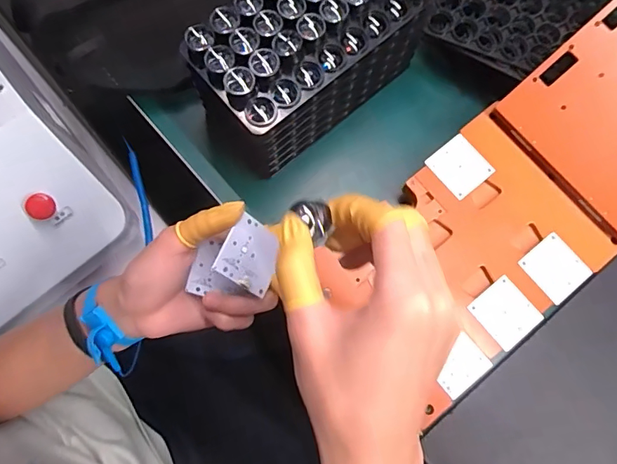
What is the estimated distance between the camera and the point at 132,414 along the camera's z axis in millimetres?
534

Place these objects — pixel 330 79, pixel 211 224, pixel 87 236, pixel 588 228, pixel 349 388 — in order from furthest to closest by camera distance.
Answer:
pixel 87 236
pixel 588 228
pixel 330 79
pixel 211 224
pixel 349 388

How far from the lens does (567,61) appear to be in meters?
0.387

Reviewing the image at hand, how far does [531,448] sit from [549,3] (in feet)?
1.310

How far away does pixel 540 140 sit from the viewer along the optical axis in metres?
0.402

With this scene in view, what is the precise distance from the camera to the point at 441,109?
1.563ft

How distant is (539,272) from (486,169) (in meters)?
0.101

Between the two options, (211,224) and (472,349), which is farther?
(472,349)

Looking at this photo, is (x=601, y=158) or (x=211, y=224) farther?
(x=601, y=158)

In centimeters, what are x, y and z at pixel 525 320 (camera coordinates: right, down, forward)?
(18.3, 7.5, 38.3)

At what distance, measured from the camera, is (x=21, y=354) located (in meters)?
0.417

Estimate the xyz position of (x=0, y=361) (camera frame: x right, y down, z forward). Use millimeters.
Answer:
(-287, 120, 420)

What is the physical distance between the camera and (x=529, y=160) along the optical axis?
413mm

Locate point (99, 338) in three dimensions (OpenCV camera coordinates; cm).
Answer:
(-15.5, 7.9, 33.5)

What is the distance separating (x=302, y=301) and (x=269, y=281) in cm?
10.3

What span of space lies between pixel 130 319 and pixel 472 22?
392mm

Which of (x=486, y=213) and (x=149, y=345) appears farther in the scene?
(x=149, y=345)

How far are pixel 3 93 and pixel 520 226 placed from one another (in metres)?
0.535

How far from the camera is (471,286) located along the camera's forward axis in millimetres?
389

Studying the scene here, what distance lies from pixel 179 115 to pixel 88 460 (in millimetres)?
360

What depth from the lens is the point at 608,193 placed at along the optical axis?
15.18 inches

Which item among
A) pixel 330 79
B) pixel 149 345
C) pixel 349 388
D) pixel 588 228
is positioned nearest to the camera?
pixel 349 388

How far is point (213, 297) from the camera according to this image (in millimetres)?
320
